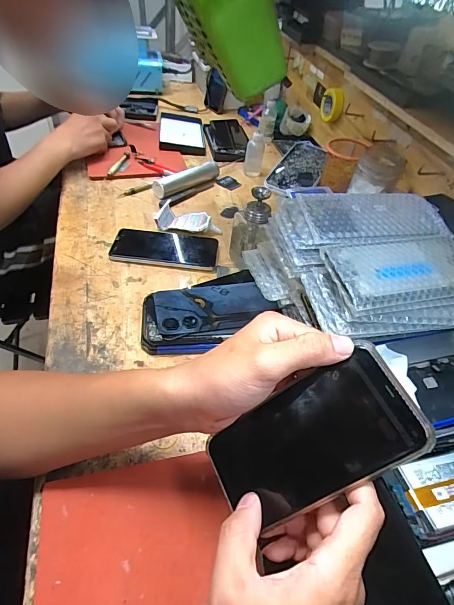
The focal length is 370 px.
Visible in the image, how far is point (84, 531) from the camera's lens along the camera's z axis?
0.31 meters

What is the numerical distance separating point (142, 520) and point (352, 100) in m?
0.74

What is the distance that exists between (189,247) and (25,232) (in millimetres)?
342

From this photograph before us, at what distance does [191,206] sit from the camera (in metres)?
0.67

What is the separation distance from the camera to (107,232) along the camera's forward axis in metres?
0.59

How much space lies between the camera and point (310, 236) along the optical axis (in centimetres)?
41.8

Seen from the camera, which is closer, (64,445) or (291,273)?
(64,445)

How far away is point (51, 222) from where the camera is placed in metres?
0.71

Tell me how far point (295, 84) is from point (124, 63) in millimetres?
420

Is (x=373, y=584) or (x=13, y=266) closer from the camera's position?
(x=373, y=584)

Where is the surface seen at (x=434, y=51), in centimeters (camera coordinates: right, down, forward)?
(30.7, -37.1, 54.0)

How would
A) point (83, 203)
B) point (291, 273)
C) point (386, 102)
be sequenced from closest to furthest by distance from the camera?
1. point (291, 273)
2. point (386, 102)
3. point (83, 203)

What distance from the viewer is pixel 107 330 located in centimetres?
45.9

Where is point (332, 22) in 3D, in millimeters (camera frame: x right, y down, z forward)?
(201, -532, 696)

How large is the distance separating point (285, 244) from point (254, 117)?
0.63 meters

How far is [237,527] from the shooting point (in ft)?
0.76

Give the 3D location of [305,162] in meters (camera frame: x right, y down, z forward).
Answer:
(0.167, -0.298, 0.780)

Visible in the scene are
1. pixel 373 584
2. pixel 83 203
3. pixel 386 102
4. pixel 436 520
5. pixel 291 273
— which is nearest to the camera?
pixel 373 584

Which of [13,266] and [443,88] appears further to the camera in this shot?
[13,266]

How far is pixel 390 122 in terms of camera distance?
0.65 meters

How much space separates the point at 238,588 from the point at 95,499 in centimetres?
17.5

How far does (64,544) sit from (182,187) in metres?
0.56

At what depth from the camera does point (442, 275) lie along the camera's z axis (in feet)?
1.24
